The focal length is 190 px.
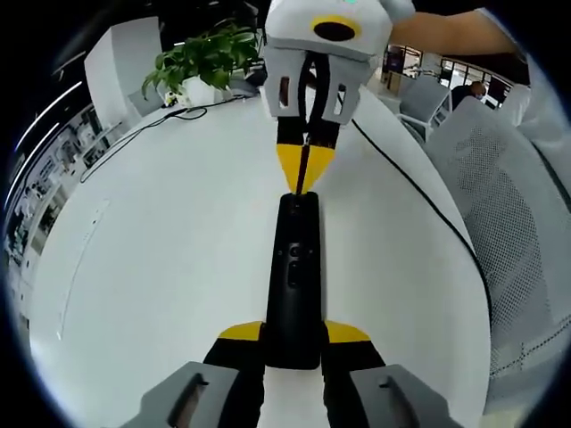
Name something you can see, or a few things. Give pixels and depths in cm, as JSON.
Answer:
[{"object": "remote control", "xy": [294, 272], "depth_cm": 14.8}]

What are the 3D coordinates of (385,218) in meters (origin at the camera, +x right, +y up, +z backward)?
(0.097, 0.010, -0.187)

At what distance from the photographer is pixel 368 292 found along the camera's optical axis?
0.465ft

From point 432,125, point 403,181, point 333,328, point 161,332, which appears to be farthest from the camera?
point 432,125

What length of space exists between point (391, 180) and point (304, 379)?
24.5 centimetres

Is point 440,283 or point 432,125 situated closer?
point 440,283

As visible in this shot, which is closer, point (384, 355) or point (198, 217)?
point (384, 355)

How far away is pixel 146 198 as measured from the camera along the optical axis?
22.5 centimetres

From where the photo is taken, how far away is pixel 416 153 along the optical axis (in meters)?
0.27

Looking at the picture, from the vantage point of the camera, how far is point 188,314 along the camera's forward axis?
0.432 feet

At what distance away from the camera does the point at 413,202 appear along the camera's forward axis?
7.93 inches

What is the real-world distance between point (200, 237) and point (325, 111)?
168mm

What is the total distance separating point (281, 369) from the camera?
0.11 meters

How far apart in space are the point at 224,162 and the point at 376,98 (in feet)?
1.91

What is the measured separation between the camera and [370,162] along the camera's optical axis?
25.0 cm

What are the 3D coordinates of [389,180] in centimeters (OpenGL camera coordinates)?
(12.6, 6.4, -22.6)

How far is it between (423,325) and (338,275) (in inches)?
3.62

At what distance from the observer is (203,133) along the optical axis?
0.34 m
